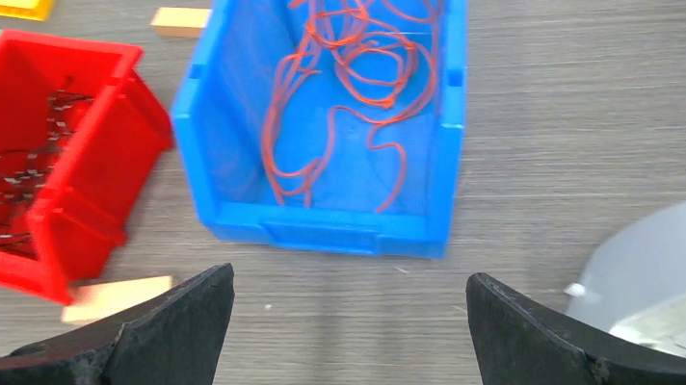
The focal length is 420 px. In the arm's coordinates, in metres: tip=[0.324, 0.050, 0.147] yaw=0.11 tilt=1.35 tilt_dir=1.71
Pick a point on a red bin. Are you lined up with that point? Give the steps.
Red bin: pixel (71, 220)
Spot straight below the gripper: (374, 351)
Gap right in the picture ~ -0.184 m
Gap up in the picture ~ 0.070 m
Picture right, in the arm's axes = (cos(yaw), sin(yaw)) = (cos(0.11), sin(0.11)) = (0.994, 0.110)
Picture up, in the arm's axes = (-sin(yaw), cos(yaw)) = (-0.110, 0.994)
Move = gap right * picture right + gap up * picture up = -0.184 * (0.994, 0.110) + 0.070 * (-0.110, 0.994) = (-0.191, 0.049) m
Target = tip + move = (0.324, 0.050) + (-0.191, 0.049) = (0.133, 0.099) m
Distance to move = sqrt((-0.191)**2 + 0.049**2) = 0.197 m
Lined up (within 0.02 m)? 0.197 >= 0.02, so no
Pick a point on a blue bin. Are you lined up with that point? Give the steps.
Blue bin: pixel (252, 33)
Spot straight below the gripper: (374, 351)
Gap right in the picture ~ -0.074 m
Gap up in the picture ~ 0.196 m
Picture right, in the arm's axes = (cos(yaw), sin(yaw)) = (cos(0.11), sin(0.11)) = (0.994, 0.110)
Picture up, in the arm's axes = (-sin(yaw), cos(yaw)) = (-0.110, 0.994)
Move = gap right * picture right + gap up * picture up = -0.074 * (0.994, 0.110) + 0.196 * (-0.110, 0.994) = (-0.095, 0.187) m
Target = tip + move = (0.324, 0.050) + (-0.095, 0.187) = (0.229, 0.237) m
Distance to move = sqrt((-0.095)**2 + 0.187**2) = 0.210 m
Lined up (within 0.02 m)? 0.210 >= 0.02, so no
